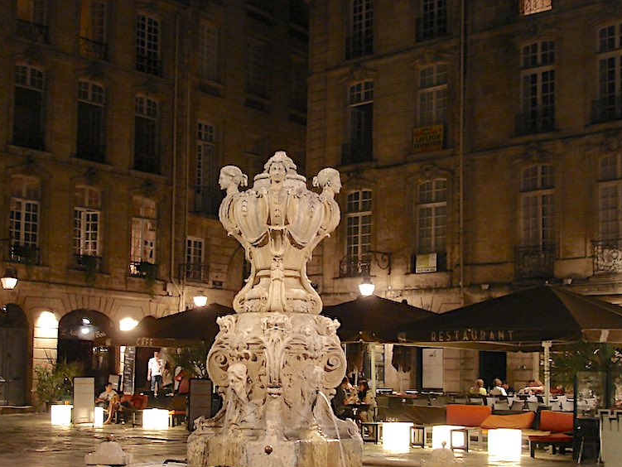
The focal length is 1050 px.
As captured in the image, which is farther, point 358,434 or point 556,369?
point 556,369

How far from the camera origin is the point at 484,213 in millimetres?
28984

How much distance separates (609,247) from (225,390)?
18.0m

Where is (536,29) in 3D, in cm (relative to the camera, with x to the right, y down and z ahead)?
(603, -546, 2858)

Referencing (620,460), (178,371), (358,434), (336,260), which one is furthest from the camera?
(336,260)

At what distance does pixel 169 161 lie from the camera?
3427 cm

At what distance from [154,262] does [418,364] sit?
9.44 meters

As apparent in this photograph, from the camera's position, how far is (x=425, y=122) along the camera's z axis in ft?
101

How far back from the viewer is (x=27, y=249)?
29600 millimetres

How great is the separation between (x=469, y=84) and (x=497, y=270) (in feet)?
17.5

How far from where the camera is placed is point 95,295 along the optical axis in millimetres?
31489

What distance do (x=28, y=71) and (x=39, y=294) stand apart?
654 cm

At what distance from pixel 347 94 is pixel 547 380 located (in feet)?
48.4

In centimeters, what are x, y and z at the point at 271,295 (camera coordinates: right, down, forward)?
(-40, 62, 1041)

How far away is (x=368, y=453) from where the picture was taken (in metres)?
16.0

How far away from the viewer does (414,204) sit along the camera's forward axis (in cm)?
3040

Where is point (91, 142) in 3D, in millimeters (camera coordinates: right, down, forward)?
(-6780, -2825, 32272)

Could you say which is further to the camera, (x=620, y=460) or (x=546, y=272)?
(x=546, y=272)

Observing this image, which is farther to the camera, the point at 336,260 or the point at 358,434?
the point at 336,260

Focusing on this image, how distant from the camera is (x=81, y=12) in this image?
3240 centimetres

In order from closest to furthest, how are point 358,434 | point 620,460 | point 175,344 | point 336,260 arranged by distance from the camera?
1. point 358,434
2. point 620,460
3. point 175,344
4. point 336,260

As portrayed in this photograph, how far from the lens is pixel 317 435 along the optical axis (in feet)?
32.5

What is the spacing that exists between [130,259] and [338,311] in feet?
44.5
